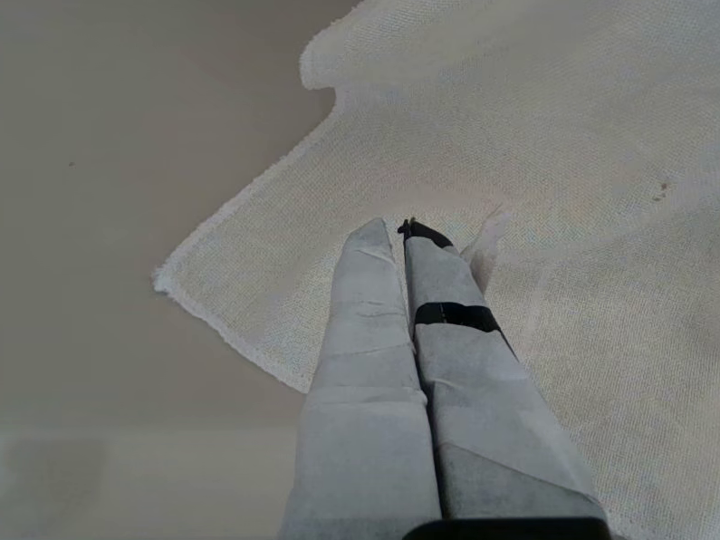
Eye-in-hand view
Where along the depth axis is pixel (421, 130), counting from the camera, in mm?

209

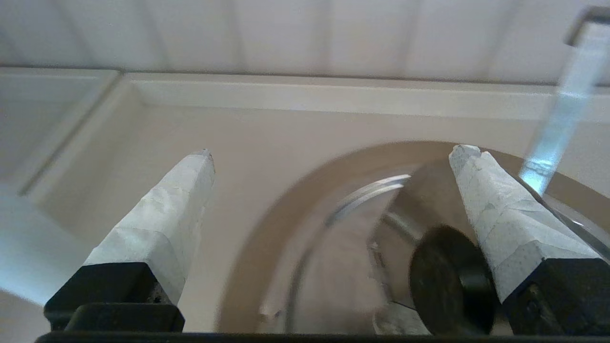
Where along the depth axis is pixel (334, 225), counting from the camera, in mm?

229

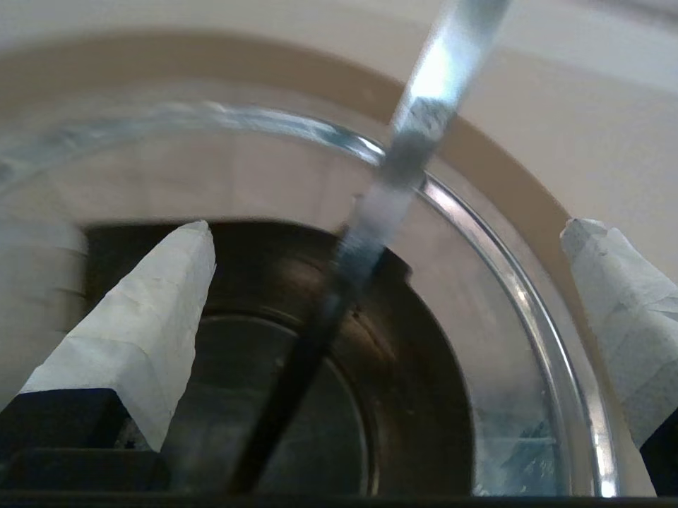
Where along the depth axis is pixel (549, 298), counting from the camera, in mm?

196

